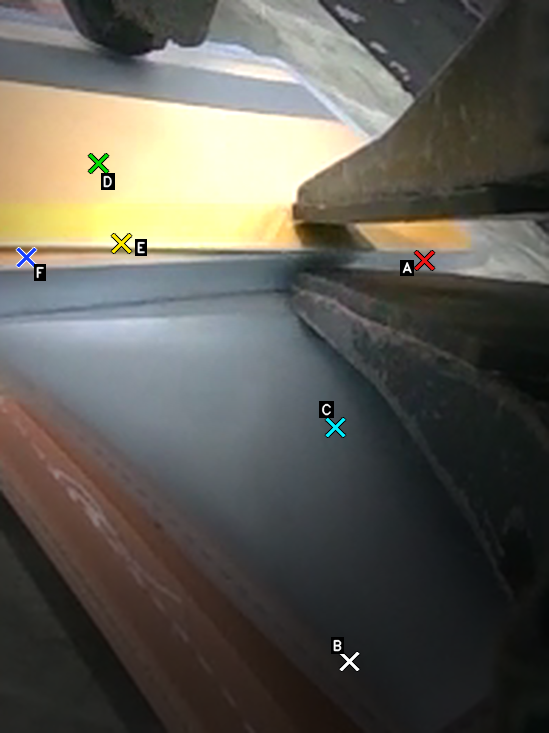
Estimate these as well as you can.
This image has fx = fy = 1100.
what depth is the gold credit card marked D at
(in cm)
I'd estimate 14.0 cm.
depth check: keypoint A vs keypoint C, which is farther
Keypoint C lies farther out.
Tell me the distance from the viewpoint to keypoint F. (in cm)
Estimated at 11.9 cm.
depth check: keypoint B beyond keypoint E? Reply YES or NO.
NO
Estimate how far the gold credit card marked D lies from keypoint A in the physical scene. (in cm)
I get 5.9 cm.
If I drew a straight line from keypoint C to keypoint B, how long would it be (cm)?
roughly 3.1 cm
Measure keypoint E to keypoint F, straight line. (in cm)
Around 1.4 cm.
